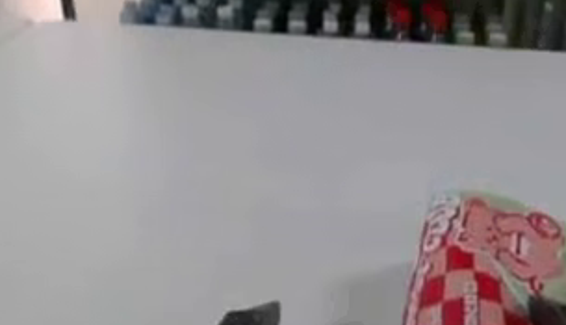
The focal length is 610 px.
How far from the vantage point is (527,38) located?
117.6 cm

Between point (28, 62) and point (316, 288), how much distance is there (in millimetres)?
355

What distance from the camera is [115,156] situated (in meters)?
0.40

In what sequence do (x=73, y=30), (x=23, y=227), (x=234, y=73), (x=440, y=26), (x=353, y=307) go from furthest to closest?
1. (x=440, y=26)
2. (x=73, y=30)
3. (x=234, y=73)
4. (x=23, y=227)
5. (x=353, y=307)

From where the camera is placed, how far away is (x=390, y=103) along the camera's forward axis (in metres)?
0.46

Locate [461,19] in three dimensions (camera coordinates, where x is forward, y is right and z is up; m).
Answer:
(1.340, 0.402, 0.322)

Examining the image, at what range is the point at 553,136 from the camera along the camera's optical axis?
41.4 centimetres

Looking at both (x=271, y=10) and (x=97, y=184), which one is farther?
(x=271, y=10)

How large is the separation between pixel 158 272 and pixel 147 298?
18 mm

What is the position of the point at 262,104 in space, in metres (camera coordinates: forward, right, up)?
(0.462, -0.014, 0.043)

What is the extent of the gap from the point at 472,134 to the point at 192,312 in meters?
0.24

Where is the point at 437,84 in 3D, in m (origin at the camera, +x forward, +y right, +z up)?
(0.493, 0.127, 0.064)

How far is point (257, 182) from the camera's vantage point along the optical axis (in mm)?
373

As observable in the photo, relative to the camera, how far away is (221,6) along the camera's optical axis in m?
1.32

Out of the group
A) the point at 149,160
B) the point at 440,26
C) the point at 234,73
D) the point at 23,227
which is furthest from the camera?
the point at 440,26

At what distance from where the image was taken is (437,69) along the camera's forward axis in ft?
1.69

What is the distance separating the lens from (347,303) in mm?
283

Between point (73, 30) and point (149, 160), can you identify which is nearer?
point (149, 160)

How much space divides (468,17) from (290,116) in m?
1.07

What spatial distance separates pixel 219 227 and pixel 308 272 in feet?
0.20

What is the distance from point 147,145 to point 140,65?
0.439 feet

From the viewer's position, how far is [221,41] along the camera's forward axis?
57.5cm

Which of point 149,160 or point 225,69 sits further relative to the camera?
point 225,69
